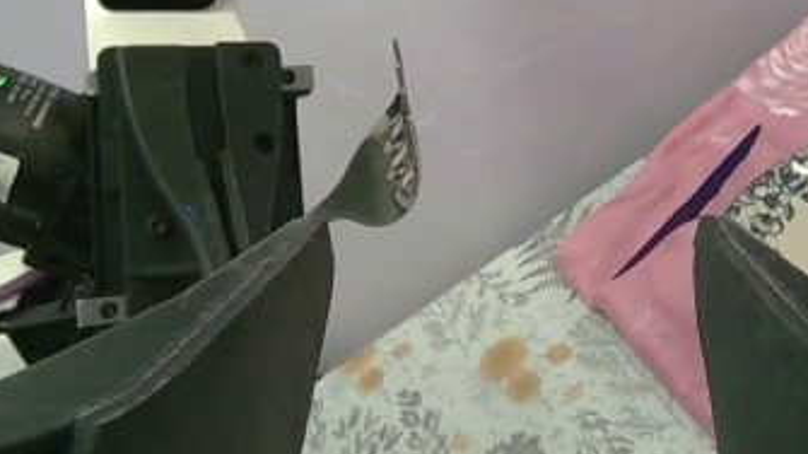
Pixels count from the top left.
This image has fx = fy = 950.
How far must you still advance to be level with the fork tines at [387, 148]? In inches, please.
1.5 in.

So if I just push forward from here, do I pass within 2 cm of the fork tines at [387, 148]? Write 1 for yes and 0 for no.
0

